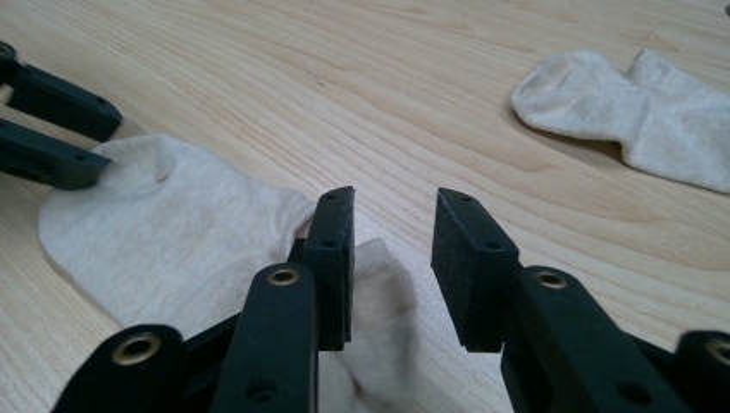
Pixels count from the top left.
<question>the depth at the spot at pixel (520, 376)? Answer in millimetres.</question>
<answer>68 millimetres</answer>
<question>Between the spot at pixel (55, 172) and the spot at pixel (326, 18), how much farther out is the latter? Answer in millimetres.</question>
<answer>118 millimetres</answer>
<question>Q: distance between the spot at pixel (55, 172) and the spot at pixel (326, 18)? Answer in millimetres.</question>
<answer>198 millimetres</answer>
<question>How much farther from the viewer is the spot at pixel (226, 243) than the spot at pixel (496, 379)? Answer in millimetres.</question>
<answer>31 millimetres</answer>
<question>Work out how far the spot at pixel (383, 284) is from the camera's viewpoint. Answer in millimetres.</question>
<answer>147 millimetres</answer>
